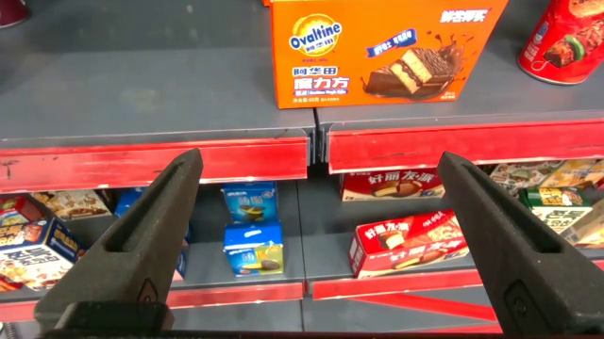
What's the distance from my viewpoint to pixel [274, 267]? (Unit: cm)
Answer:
I'd say 54.1 cm.
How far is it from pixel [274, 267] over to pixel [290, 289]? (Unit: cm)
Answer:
Around 6.0 cm.
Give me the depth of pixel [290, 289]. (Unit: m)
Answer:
I'd say 0.566 m.
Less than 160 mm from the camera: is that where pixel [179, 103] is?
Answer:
no
